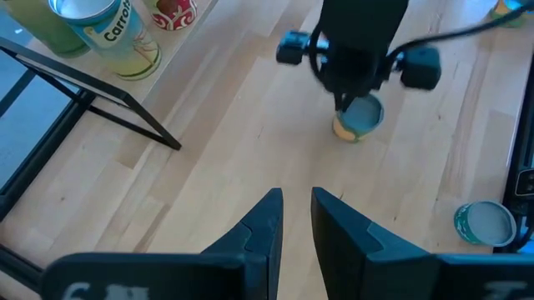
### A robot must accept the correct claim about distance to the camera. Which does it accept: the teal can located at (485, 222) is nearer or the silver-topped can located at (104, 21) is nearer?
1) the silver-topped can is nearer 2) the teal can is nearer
1) the silver-topped can is nearer

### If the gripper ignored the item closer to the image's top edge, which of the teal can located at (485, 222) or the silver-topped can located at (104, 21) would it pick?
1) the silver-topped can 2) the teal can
2) the teal can

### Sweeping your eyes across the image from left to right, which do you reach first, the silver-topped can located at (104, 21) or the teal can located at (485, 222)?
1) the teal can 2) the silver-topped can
2) the silver-topped can

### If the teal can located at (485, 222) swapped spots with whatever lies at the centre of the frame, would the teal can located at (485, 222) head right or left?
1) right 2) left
2) left

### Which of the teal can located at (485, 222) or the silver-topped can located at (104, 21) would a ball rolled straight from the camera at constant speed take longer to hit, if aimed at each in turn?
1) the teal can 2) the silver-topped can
1) the teal can

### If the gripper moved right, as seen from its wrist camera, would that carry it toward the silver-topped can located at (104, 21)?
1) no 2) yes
1) no

